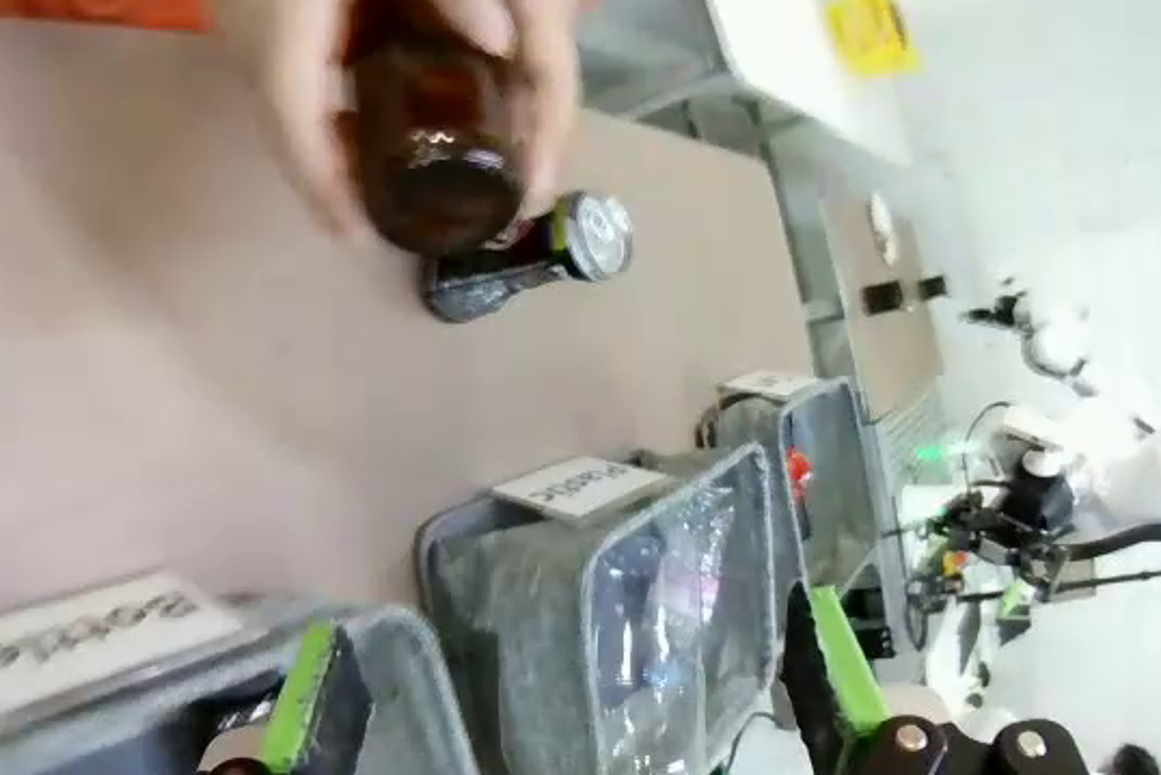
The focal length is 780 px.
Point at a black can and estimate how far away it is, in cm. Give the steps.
Location: (525, 257)
Opposite edges: (421, 288), (629, 223)
Span in the image = √((629 − 421)² + (288 − 223)²) = 218 px
Real span ≈ 13.6 cm
Depth = focal length × real span / span in the image = 780 × 13.6 / 218 = 48.7 cm
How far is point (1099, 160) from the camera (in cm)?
231.9
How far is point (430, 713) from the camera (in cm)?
37.2
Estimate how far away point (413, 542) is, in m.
0.46
